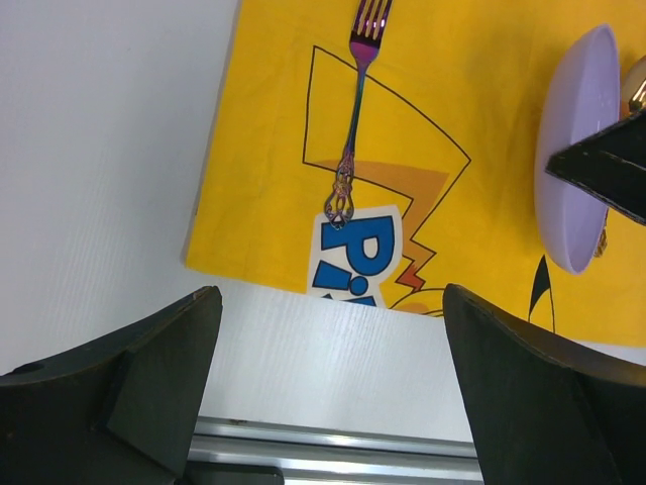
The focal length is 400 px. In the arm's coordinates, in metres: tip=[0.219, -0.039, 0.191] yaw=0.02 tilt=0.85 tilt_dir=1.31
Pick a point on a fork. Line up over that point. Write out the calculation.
Fork: at (368, 27)
Spot straight below the gripper: (267, 253)
Offset right in the image ≈ 0.083 m
Offset up in the image ≈ 0.184 m
Image right, in the arm's axes = (cos(yaw), sin(yaw)) = (cos(0.02), sin(0.02)) = (1.000, 0.020)
Image up, in the arm's axes = (-sin(yaw), cos(yaw)) = (-0.020, 1.000)
Move = offset right × image right + offset up × image up = 0.083 × (1.000, 0.020) + 0.184 × (-0.020, 1.000) = (0.079, 0.186) m
New position = tip + move = (0.219, -0.039) + (0.079, 0.186) = (0.298, 0.147) m
Length of the move = √(0.079² + 0.186²) = 0.202 m
Lined up before moving (within 0.02 m)? 0.202 ≥ 0.02, so no
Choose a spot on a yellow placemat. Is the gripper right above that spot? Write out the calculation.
Yellow placemat: at (460, 73)
Spot straight below the gripper: (267, 253)
Offset right in the image ≈ 0.171 m
Offset up in the image ≈ 0.157 m
Image right, in the arm's axes = (cos(yaw), sin(yaw)) = (cos(0.02), sin(0.02)) = (1.000, 0.020)
Image up, in the arm's axes = (-sin(yaw), cos(yaw)) = (-0.020, 1.000)
Move = offset right × image right + offset up × image up = 0.171 × (1.000, 0.020) + 0.157 × (-0.020, 1.000) = (0.168, 0.160) m
New position = tip + move = (0.219, -0.039) + (0.168, 0.160) = (0.387, 0.121) m
Length of the move = √(0.168² + 0.160²) = 0.232 m
Lined up (within 0.02 m)? 0.232 ≥ 0.02, so no
